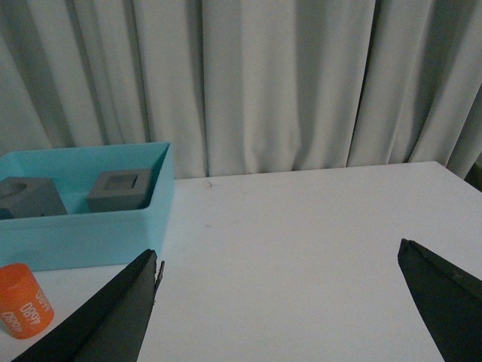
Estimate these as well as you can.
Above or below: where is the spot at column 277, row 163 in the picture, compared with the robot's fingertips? Above
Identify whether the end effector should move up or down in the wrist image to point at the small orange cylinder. Down
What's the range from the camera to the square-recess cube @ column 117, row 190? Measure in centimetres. 48.7 centimeters
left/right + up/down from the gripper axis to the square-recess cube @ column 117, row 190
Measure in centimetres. Left: 21.0 centimeters; down: 18.2 centimeters
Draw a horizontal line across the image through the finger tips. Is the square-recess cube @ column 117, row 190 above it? Yes
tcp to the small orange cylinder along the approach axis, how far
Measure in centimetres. 14.8 centimeters
